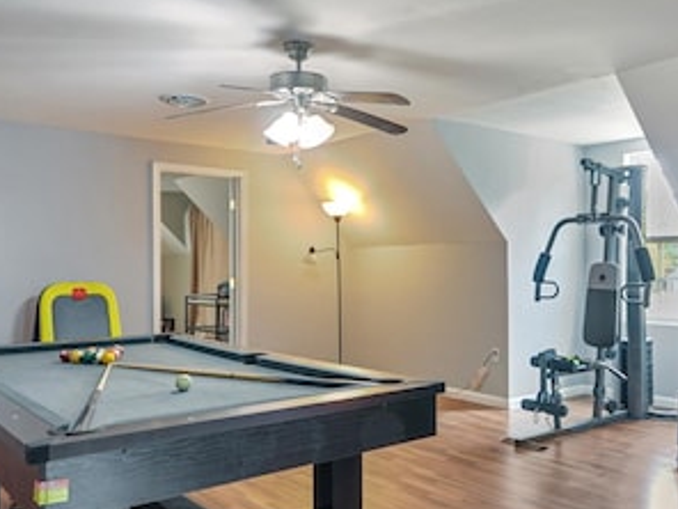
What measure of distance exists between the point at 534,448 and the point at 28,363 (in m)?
3.25

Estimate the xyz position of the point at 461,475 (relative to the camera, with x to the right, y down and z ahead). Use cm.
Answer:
(77, 136, 414)

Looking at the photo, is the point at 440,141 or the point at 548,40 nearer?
the point at 548,40

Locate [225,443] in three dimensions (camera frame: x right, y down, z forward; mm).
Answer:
(-329, 565, 2081)

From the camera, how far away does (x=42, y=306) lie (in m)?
5.58

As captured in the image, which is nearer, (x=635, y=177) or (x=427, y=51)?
(x=427, y=51)

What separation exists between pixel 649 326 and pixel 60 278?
5152 mm

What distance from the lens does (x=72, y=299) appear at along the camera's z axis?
568 centimetres

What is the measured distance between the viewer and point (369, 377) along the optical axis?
274 centimetres

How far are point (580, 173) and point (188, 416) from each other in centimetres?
539

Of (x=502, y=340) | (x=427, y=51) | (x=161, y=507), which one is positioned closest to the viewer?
(x=161, y=507)

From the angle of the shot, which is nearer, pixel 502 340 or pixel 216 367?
pixel 216 367

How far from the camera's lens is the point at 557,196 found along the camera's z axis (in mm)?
6327

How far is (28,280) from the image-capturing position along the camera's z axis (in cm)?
572

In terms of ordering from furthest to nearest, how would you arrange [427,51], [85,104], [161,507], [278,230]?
1. [278,230]
2. [85,104]
3. [427,51]
4. [161,507]

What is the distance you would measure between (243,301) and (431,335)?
1.88 meters

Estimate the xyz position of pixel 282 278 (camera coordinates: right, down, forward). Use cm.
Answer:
(-55, 25, 712)

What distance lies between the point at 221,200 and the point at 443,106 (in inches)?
139

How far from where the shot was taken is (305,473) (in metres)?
4.31

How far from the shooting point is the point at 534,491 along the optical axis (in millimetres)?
3798

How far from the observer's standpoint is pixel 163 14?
320 centimetres

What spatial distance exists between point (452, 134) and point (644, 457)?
2.82 m

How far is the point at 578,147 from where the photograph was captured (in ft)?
21.1
